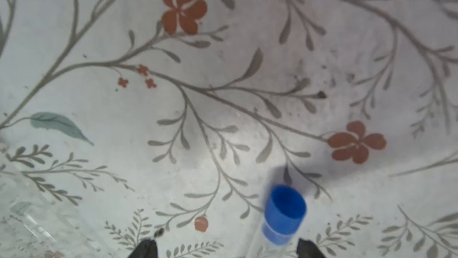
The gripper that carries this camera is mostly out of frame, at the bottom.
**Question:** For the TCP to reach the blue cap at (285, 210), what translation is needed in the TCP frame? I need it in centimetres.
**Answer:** 2.5 cm right, 0.9 cm up and 1.1 cm forward

